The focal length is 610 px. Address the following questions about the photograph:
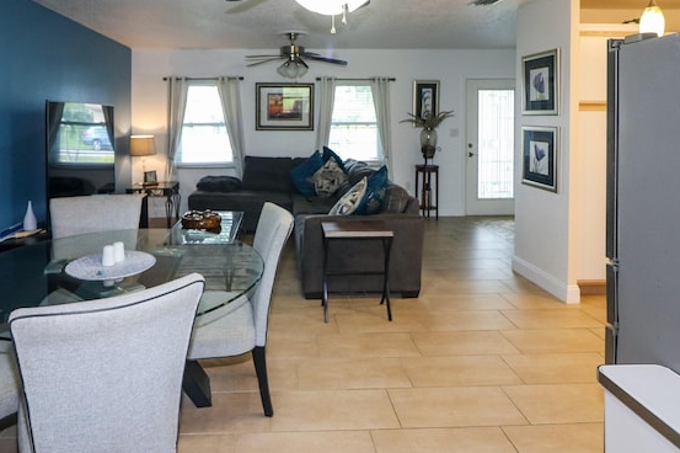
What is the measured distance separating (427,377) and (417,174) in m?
5.86

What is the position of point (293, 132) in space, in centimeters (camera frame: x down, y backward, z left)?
(-135, -878, 67)

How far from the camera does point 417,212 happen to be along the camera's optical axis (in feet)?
16.2

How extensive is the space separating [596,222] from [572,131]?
79cm

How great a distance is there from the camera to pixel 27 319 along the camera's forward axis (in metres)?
1.45

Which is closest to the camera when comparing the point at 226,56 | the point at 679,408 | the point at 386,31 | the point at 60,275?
the point at 679,408

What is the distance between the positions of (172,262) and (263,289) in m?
0.48

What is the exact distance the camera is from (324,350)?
12.4 feet

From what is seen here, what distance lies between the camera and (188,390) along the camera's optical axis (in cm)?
295

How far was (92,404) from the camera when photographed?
1.65 meters

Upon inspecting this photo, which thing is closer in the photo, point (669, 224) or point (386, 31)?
point (669, 224)

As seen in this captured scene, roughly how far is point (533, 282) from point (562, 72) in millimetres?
1798

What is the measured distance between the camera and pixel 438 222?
28.5ft

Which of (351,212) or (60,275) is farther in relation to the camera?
(351,212)

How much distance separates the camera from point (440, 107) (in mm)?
8925

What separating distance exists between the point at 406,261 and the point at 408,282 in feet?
0.56

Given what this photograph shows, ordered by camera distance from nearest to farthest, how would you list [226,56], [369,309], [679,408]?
[679,408]
[369,309]
[226,56]

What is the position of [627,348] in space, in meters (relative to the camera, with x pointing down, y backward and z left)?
(0.36, -1.82, -0.85)

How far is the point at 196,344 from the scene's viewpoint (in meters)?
2.58

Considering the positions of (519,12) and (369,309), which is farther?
(519,12)

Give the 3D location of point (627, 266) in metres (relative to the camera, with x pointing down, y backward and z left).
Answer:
(0.12, -1.81, -0.84)

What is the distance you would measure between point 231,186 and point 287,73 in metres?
1.80

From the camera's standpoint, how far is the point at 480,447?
2632mm
